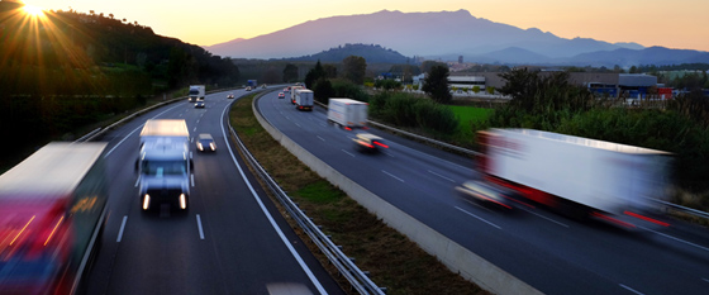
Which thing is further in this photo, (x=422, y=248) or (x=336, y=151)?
(x=336, y=151)

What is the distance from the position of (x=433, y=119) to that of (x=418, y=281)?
139ft

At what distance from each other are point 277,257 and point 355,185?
8996 millimetres

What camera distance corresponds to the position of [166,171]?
2168 cm

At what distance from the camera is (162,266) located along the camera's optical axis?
15.3 meters

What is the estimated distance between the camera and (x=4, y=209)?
10387mm

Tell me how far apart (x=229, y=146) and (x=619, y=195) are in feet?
102

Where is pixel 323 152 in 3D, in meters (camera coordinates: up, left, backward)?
(-0.38, 2.34, -39.86)

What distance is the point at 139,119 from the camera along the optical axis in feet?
196

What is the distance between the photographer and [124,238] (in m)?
17.8

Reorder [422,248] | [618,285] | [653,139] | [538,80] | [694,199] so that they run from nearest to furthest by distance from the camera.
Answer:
[618,285] < [422,248] < [694,199] < [653,139] < [538,80]

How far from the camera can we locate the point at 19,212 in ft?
34.4

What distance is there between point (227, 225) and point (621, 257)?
13.6 m

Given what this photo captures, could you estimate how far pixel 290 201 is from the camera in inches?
824

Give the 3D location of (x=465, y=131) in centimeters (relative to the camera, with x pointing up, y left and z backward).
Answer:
(184, -1236, -5879)

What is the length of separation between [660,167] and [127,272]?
17.4 meters

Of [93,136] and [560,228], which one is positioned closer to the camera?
[560,228]

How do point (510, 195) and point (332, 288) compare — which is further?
point (510, 195)

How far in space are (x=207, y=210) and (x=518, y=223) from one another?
1267 cm

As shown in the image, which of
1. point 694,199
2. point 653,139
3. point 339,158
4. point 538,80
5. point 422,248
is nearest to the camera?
point 422,248

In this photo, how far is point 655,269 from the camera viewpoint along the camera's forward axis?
50.7ft

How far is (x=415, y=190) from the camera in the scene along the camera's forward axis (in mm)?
26262

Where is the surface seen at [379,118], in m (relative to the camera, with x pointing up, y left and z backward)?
(3.67, -3.11, -66.47)
